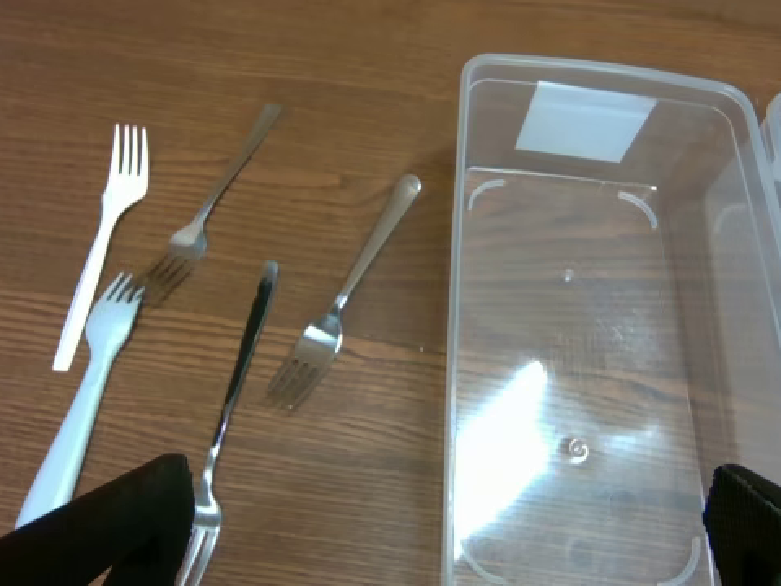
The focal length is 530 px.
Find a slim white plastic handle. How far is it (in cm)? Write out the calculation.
Position in the image: (80, 308)
Edge pixels: (59, 370), (112, 212)
Apparent size = sqrt((112 - 59)^2 + (370 - 212)^2) = 167 px
True size ≈ 10.8 cm
Distance from the camera = focal length * true size / apparent size = 530 * 10.8 / 167 = 34.3 cm
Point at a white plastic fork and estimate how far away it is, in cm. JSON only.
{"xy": [130, 157], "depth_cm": 37.4}
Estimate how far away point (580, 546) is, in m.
0.308
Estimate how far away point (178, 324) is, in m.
0.331
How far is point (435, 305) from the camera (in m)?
0.358
